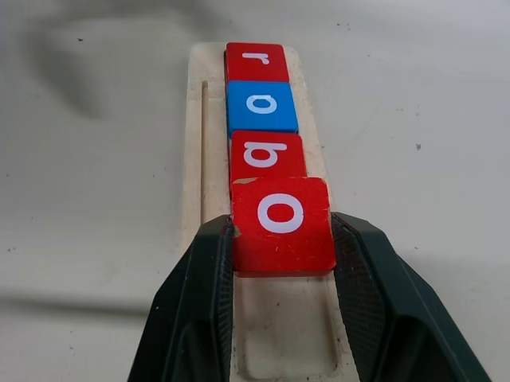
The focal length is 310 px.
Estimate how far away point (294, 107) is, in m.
0.147
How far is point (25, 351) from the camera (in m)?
0.098
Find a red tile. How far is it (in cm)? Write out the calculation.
Position in the image: (282, 238)
Endpoints: (282, 178), (284, 275)
Apparent span = √((284 − 282)² + (275 − 178)²) = 97 px
Physical span ≈ 3.1 cm
Distance = focal length × physical span / apparent span = 310 × 3.1 / 97 = 9.9 cm
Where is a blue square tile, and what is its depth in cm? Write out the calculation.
Position in the image: (260, 107)
Endpoints: (227, 108), (294, 105)
Apparent span = √((294 − 227)² + (108 − 105)²) = 67 px
Physical span ≈ 3.2 cm
Distance = focal length × physical span / apparent span = 310 × 3.2 / 67 = 14.8 cm
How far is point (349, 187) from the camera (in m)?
0.142
